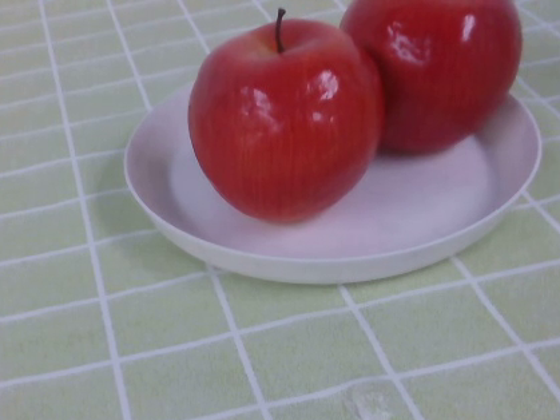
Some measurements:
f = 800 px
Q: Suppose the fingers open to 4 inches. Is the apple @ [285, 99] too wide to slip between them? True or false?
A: false
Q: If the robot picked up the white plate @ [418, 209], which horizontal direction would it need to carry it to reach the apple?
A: left
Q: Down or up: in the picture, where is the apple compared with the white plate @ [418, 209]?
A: up
